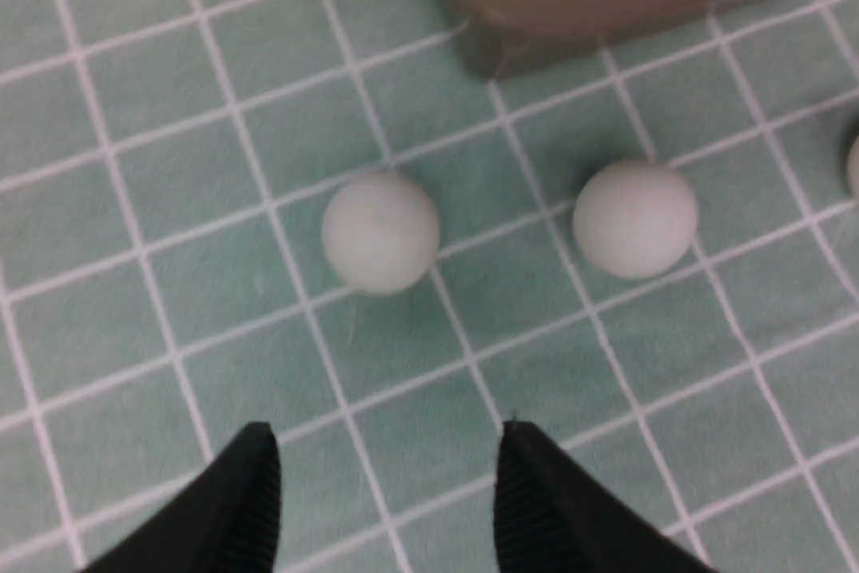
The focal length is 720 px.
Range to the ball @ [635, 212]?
around 24 cm
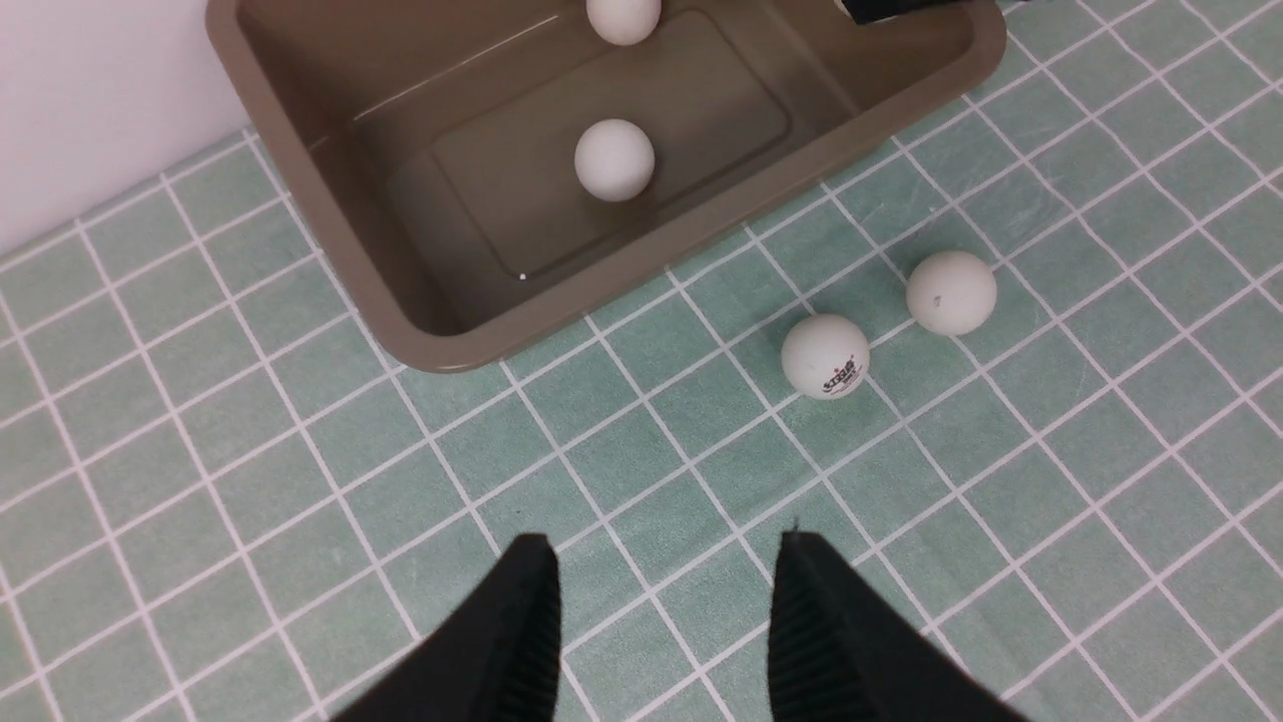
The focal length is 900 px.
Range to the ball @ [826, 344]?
around 41 cm
